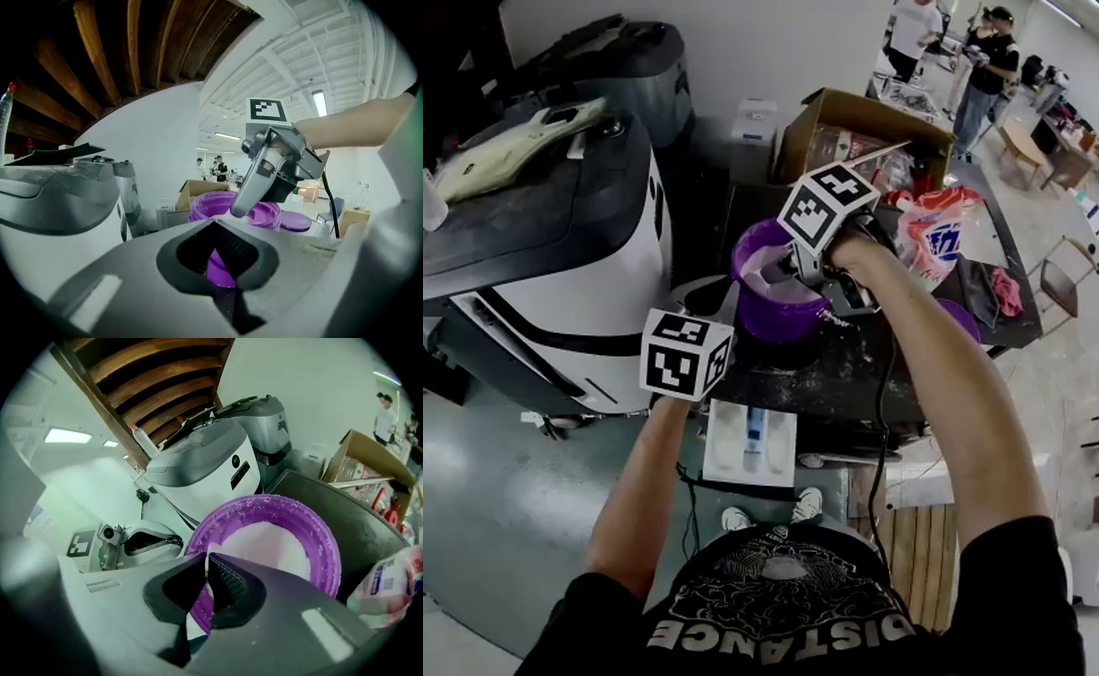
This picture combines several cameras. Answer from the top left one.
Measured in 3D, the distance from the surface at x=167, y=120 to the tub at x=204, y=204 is 132.6 cm.
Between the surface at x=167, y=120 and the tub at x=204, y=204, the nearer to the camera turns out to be the tub at x=204, y=204.
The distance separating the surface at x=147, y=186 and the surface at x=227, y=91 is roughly 215.3 cm.
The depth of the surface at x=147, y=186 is 112.0 cm.
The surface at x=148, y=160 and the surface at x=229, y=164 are 494.5 cm apart.
